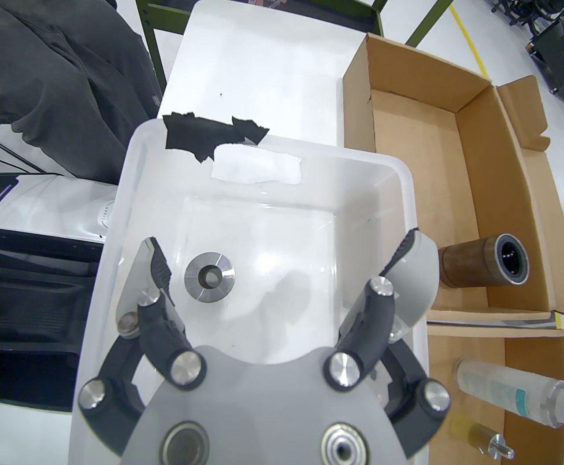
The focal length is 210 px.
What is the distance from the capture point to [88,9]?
0.341 meters

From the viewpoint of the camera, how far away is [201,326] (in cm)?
19.6

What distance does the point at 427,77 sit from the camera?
0.280 metres

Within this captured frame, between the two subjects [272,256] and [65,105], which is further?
[65,105]

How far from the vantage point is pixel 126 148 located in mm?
471

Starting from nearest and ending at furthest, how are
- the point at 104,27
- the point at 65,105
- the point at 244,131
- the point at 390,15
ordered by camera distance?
1. the point at 244,131
2. the point at 65,105
3. the point at 104,27
4. the point at 390,15

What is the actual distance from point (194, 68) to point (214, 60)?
3.1 centimetres

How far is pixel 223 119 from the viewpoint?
0.849 feet

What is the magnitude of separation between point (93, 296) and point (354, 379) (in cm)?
12.4

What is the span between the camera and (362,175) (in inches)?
6.89

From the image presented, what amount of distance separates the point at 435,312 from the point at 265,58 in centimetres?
37.1

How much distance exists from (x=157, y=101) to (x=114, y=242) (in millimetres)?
543

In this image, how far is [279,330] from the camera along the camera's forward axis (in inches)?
8.11

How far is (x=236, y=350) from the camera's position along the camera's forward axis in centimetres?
19.6

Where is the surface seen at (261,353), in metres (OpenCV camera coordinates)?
(-0.013, 0.124, 0.198)

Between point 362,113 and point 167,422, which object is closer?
point 167,422

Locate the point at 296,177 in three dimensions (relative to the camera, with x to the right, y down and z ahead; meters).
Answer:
(0.019, -0.041, 0.185)

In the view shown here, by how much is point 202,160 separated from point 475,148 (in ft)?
1.265

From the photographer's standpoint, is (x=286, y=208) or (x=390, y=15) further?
(x=390, y=15)

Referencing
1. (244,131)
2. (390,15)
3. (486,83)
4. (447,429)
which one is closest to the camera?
(244,131)

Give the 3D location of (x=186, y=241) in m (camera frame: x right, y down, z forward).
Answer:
(-0.090, 0.018, 0.214)

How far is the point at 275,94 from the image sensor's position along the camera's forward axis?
11.11 inches

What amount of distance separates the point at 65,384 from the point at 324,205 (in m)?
0.625
